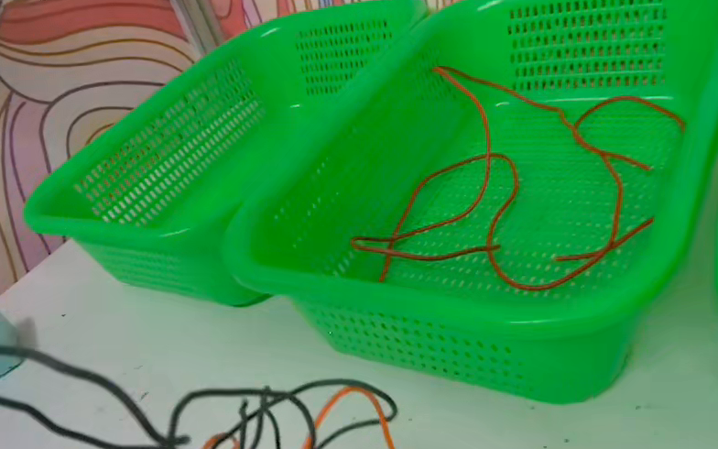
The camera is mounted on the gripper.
1. Nearer to camera: the point at [491, 192], or the point at [705, 423]? Reply in plain English.
Checking the point at [491, 192] against the point at [705, 423], the one with less depth is the point at [705, 423].
2. Estimate the distance between the camera and the point at [51, 1]. Reply in plain English.
Relative to the camera, the point at [51, 1] sits at a depth of 74.1 cm.
3. Check whether the distance from the camera to the point at [430, 317] exceeds 51 cm.
No
4. Would you say the point at [234, 445] or the point at [51, 204] is farther from the camera? Reply in plain English.
When the point at [234, 445] and the point at [51, 204] are compared by camera distance, the farther is the point at [51, 204].
5. Using depth, how far is the point at [280, 306] from the point at [705, 423]? Reply in plain English.
The estimated distance from the point at [705, 423] to the point at [280, 306] is 30.0 cm.
6. From this vantage point, how far off is the point at [280, 306]? Reply in plain English.
The point at [280, 306] has a depth from the camera of 47.8 cm.
7. Let me check the distance from the point at [51, 1] to the point at [51, 204]. Reply in plain English.
The straight-line distance between the point at [51, 1] and the point at [51, 204] is 30.2 cm.
8. How far does the point at [430, 317] sit from the point at [234, 445]? Reply in plain English.
The point at [234, 445] and the point at [430, 317] sit about 17.6 cm from each other.
